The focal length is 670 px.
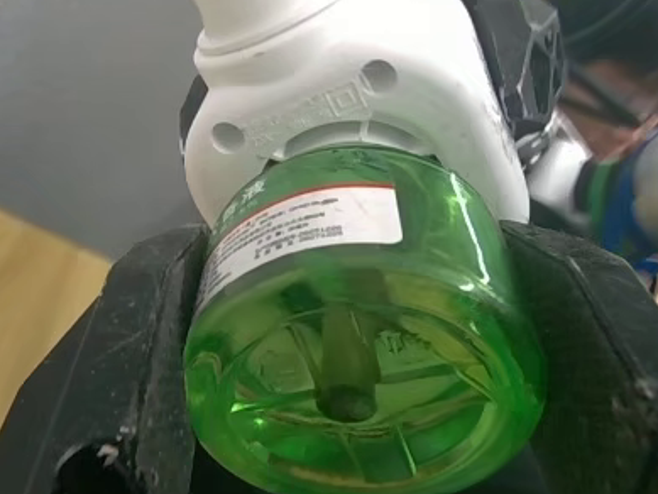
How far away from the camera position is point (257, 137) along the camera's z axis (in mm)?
105

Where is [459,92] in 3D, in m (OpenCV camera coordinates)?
(0.019, -0.023, 0.099)

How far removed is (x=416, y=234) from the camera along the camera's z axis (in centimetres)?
7.7

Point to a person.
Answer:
[633, 68]

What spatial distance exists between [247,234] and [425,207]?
22mm

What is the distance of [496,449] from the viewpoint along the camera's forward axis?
8.5cm

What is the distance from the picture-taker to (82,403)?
0.062 meters

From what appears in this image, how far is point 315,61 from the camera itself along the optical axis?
0.098 metres

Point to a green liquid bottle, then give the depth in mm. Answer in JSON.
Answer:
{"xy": [361, 330], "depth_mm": 77}

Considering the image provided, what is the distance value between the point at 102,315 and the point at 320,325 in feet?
0.078

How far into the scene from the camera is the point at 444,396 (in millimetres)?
82

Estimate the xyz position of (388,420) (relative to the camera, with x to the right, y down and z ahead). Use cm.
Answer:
(0.7, 2.1, 8.5)

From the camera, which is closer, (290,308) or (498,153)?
(290,308)

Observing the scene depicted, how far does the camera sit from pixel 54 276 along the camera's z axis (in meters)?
0.506

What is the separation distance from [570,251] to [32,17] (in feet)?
2.241

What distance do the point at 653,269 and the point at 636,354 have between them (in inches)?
11.46

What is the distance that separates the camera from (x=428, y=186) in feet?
0.281

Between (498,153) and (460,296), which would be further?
(498,153)
